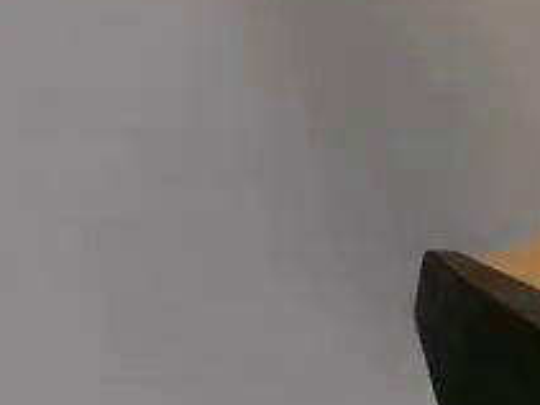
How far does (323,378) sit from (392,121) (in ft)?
0.42

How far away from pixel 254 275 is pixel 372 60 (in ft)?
0.44

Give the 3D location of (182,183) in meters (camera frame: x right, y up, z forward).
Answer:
(-0.032, 0.007, 0.293)

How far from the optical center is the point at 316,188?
32.8cm

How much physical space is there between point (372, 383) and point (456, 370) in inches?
7.97

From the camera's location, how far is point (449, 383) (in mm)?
105

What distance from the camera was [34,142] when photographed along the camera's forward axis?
0.868ft

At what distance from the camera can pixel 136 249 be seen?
0.27m

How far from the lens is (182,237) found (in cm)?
28.2

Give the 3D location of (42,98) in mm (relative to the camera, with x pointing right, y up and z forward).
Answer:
(-78, 35, 274)

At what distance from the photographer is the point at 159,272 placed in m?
0.27

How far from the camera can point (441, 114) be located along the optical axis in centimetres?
39.1

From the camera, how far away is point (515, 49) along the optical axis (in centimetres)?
44.7

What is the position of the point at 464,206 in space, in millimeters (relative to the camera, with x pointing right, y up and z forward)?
(78, -1, 371)

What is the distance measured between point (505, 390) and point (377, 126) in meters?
0.28

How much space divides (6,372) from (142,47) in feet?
0.45

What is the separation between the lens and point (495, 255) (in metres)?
0.34
